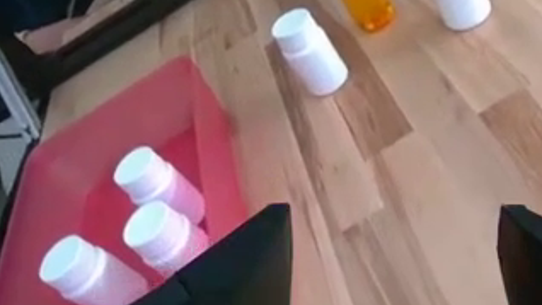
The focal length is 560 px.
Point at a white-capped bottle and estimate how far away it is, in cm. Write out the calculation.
Pixel: (167, 241)
Edges: (143, 258), (184, 217)
Size in the image = sqrt((184 - 143)^2 + (258 - 217)^2) = 58 px
Real size ≈ 3.6 cm
Depth = focal length * real size / size in the image = 560 * 3.6 / 58 = 34.8 cm
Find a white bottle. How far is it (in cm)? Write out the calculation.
Pixel: (309, 51)
Edges: (284, 14), (335, 90)
Size in the image = sqrt((335 - 284)^2 + (90 - 14)^2) = 92 px
Real size ≈ 7.8 cm
Depth = focal length * real size / size in the image = 560 * 7.8 / 92 = 47.5 cm
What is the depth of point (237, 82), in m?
0.573
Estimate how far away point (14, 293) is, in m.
0.422
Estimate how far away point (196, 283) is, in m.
0.073
